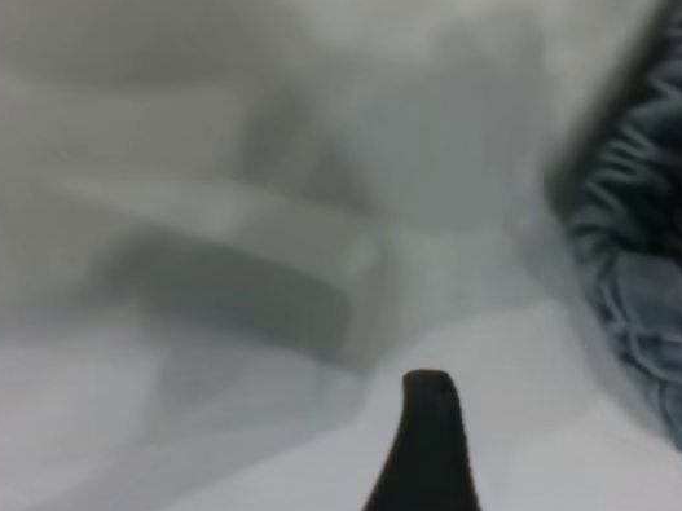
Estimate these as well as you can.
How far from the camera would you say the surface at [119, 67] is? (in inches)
4.4 in
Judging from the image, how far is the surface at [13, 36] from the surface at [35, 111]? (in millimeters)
11 mm
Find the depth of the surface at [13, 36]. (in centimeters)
10.3 cm
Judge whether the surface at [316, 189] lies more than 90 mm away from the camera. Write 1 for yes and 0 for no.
1
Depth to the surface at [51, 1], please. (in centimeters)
10.3 cm
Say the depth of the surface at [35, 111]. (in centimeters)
10.9 cm
